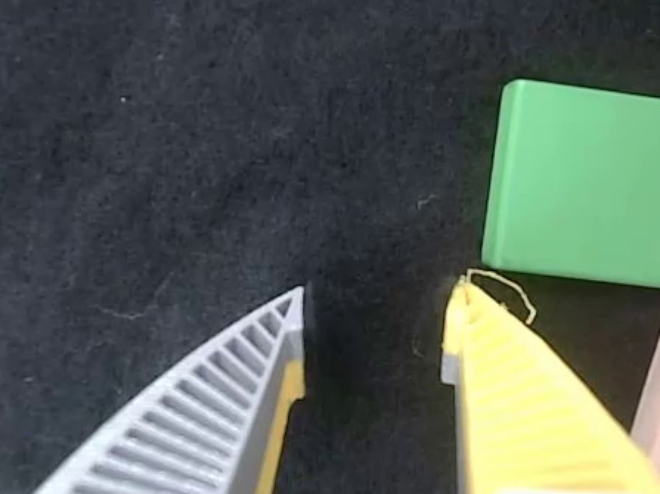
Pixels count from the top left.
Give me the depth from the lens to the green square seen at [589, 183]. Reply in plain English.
The camera is 0.120 m from the green square seen at [589, 183].
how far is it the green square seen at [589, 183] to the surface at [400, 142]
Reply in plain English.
I get 0.035 m.
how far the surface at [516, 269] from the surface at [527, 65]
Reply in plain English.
About 0.039 m.
